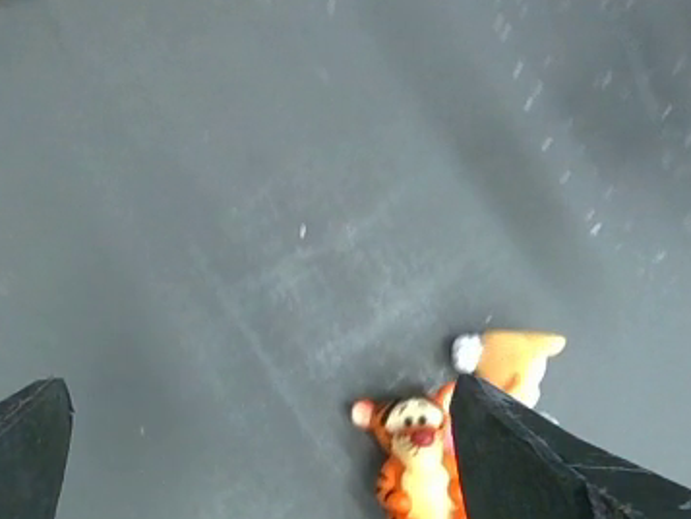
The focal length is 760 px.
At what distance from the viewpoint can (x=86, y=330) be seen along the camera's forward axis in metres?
0.223

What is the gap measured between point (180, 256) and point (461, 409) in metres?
0.121

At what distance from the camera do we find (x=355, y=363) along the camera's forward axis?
25.1cm

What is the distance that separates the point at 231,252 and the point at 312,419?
0.060m

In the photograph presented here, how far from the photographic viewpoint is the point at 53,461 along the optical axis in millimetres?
133

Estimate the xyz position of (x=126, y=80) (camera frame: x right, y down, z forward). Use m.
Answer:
(-0.069, -0.057, 0.235)

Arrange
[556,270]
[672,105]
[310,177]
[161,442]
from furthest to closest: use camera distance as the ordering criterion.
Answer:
[672,105], [556,270], [310,177], [161,442]

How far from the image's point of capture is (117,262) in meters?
0.228

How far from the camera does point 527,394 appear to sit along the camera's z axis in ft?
0.816

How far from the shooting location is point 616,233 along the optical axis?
29.2cm

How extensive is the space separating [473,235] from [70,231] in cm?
13.6

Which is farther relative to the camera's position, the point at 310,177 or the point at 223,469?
the point at 310,177

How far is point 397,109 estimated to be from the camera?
0.267 m

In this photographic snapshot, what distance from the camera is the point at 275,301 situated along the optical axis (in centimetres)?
24.4

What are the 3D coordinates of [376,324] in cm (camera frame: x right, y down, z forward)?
(1.0, 2.2, 25.5)

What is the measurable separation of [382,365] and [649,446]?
0.109 metres

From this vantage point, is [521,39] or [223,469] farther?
[521,39]

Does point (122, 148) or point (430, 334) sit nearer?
point (122, 148)

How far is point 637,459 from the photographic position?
0.935 feet

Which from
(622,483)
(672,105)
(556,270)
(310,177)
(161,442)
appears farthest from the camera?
(672,105)

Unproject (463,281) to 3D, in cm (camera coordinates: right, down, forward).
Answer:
(4.0, 0.8, 26.8)

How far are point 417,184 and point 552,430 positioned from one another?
15.9cm

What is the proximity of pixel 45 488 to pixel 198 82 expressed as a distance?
0.152 meters
